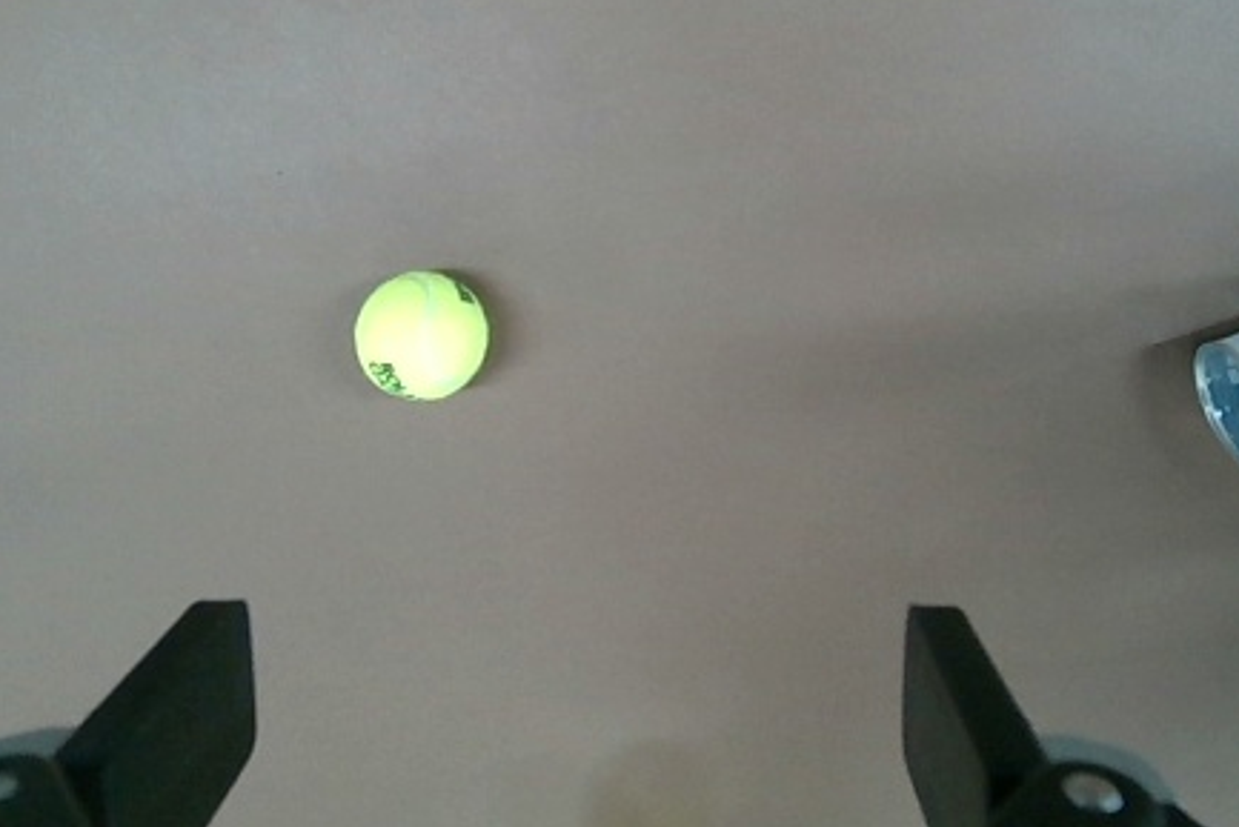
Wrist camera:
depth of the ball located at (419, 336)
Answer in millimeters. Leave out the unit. 574
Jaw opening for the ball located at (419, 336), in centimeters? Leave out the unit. 6.8
